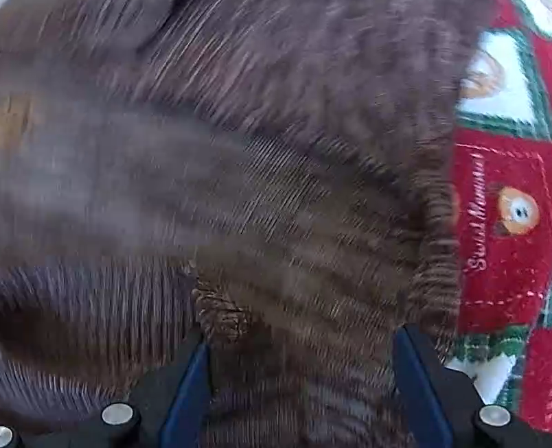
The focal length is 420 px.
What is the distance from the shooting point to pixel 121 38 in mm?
241

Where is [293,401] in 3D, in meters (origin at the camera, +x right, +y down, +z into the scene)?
(0.005, 0.057, 0.127)

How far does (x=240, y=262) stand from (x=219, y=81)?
0.10 m

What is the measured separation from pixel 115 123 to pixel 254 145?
79 mm

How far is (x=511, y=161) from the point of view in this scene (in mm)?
160

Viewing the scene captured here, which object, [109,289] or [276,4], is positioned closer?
[109,289]

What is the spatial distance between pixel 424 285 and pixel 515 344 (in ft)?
0.13

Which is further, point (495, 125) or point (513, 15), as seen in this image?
point (513, 15)

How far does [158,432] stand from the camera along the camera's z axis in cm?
7.2

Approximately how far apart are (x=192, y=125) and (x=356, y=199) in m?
0.09

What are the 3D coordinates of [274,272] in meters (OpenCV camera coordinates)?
(0.000, 0.017, 0.152)

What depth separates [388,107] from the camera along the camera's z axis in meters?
0.18

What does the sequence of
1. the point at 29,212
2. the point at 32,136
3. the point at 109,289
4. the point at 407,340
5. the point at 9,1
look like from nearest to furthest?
the point at 407,340
the point at 109,289
the point at 29,212
the point at 32,136
the point at 9,1

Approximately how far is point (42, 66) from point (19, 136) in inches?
2.65

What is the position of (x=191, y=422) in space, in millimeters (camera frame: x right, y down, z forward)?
(-19, 44, 86)

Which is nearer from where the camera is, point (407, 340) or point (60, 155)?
point (407, 340)

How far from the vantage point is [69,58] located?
0.793ft

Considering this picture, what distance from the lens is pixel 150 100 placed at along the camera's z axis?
0.21 metres

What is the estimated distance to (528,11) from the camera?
0.23 meters

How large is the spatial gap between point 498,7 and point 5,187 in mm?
325

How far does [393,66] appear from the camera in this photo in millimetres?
194

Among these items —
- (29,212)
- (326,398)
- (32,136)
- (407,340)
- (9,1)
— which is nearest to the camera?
(407,340)

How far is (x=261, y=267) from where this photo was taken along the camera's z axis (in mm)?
154
